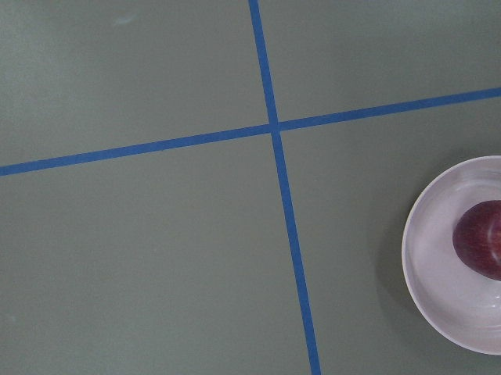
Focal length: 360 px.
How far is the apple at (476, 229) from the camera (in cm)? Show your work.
Actual span ≈ 6.4 cm
Edge pixels: (476, 205), (476, 271)
Span in pixels = 271 - 205 = 66 px
Distance from the camera = focal length · actual span / span in pixels = 360 · 6.4 / 66 = 34.9 cm
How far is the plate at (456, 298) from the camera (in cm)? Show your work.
Actual span ≈ 17.2 cm
Edge pixels: (451, 168), (451, 341)
Span in pixels = 341 - 168 = 173 px
Distance from the camera = focal length · actual span / span in pixels = 360 · 17.2 / 173 = 35.8 cm
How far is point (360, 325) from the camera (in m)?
0.385
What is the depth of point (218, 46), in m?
0.396
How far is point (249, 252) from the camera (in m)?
0.386
